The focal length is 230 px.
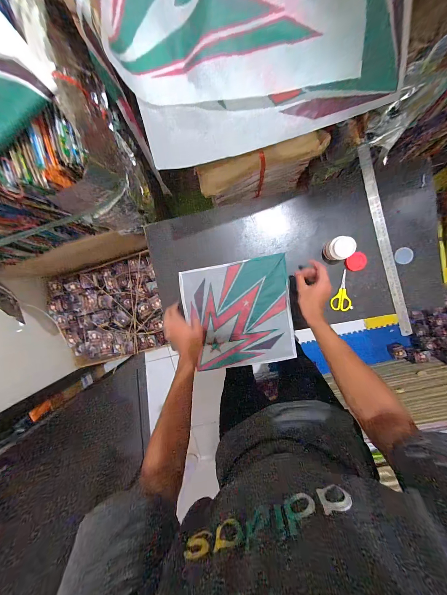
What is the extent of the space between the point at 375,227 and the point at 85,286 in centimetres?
109.1

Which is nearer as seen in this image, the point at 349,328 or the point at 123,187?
the point at 123,187

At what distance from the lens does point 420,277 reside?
3.892 feet

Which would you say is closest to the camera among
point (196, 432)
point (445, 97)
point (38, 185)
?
point (38, 185)

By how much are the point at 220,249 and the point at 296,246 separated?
218 mm

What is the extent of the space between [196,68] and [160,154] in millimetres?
131

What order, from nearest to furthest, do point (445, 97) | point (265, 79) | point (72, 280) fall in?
1. point (265, 79)
2. point (445, 97)
3. point (72, 280)

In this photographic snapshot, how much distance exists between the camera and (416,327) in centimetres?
125.4

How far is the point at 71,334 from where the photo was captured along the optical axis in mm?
1039

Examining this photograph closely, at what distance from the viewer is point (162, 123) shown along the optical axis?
0.34 meters

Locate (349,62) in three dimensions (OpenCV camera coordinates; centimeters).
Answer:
(17.1, -31.8, 31.3)

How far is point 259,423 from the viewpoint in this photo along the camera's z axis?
1.844ft

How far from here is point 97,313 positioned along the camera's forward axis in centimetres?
102.3

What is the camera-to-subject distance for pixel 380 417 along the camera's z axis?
412 mm

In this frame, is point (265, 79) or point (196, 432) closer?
point (265, 79)

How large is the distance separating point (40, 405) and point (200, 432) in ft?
3.17

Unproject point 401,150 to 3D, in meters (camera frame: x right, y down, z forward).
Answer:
(0.643, -0.529, 0.833)

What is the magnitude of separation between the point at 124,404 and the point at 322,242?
1.37 meters

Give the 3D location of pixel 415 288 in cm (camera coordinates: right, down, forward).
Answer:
(101.4, -4.6, 121.9)

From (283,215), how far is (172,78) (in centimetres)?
39.9

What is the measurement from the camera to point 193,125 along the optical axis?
1.165ft

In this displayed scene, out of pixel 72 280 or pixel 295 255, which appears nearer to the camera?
pixel 295 255

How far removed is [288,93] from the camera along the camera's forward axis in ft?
1.15
